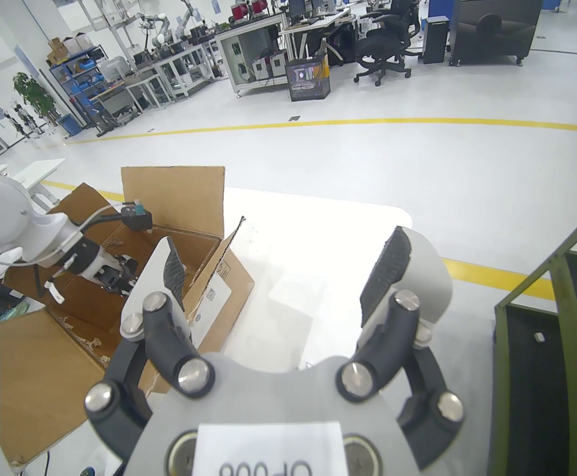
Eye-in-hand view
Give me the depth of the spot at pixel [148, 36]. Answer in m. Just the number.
4.28

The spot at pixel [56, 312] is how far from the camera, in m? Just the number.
0.39

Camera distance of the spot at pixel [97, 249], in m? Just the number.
0.34

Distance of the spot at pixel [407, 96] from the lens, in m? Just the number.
2.15

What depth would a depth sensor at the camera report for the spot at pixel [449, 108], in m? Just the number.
1.83

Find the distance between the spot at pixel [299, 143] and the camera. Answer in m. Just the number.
2.06

